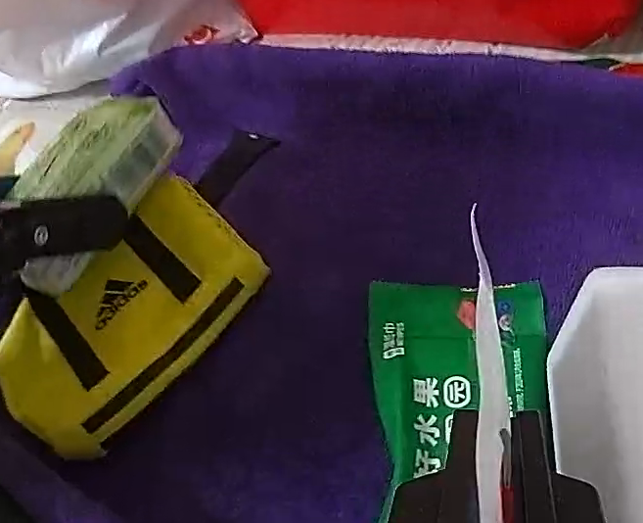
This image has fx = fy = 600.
Point [55, 440] is at a depth of 19.4 centimetres.
Point [147, 219] is at a depth of 23.1 centimetres.
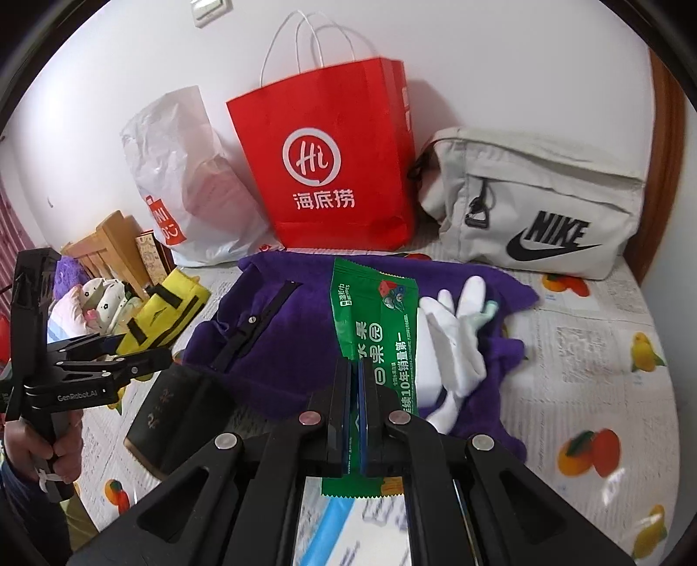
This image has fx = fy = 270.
Point [294, 412] is at a depth of 20.9 centimetres.
Point [191, 124] is at a depth of 28.4 centimetres.
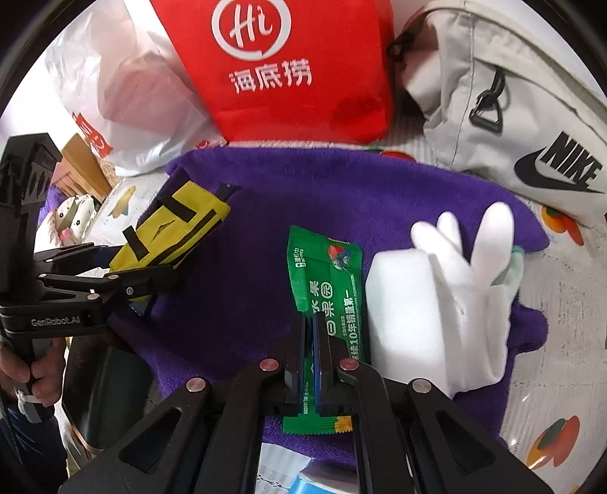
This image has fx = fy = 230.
Point [299, 383] is at a depth of 7.2 centimetres.
Point [264, 283] is at a depth of 17.5 centimetres.
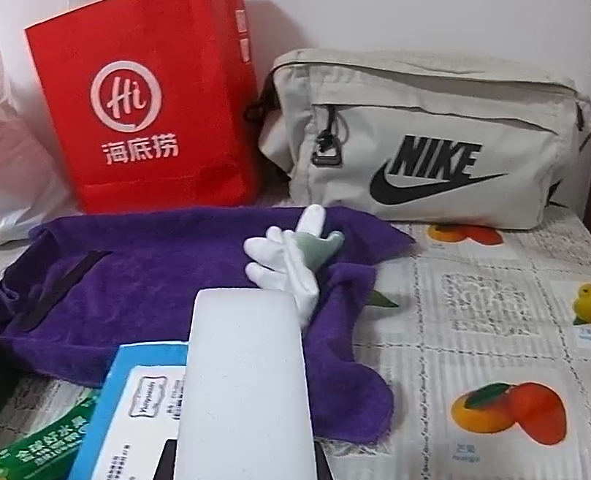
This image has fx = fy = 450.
Point [571, 436] is at a depth of 23.6 centimetres.
Point [17, 26] is at a depth of 52.7 centimetres.
